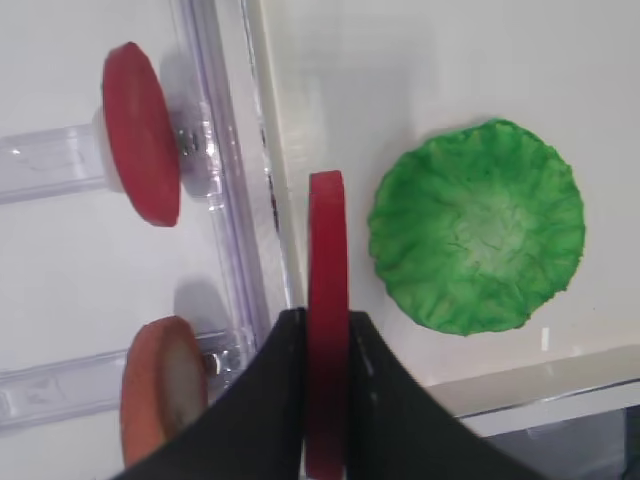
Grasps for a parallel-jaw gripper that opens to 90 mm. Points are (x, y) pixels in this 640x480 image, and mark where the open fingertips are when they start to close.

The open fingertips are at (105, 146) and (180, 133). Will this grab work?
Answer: Yes

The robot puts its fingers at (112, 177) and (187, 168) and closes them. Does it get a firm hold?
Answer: Yes

